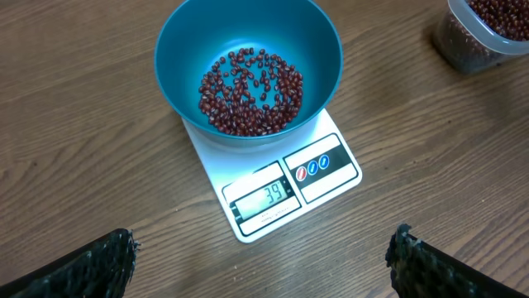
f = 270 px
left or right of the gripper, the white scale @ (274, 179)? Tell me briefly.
Right, I think.

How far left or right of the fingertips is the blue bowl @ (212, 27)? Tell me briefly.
I'd say 5.8 cm left.

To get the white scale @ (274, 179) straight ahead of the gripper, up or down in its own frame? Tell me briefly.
It's down in the gripper's frame.

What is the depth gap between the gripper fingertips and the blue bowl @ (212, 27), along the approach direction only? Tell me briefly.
Estimated 24.8 cm.

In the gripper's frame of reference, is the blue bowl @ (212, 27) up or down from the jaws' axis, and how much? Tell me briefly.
It's 6.3 cm up.

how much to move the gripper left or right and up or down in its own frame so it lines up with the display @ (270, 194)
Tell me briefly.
You'd move 0.6 cm right and 9.5 cm down.

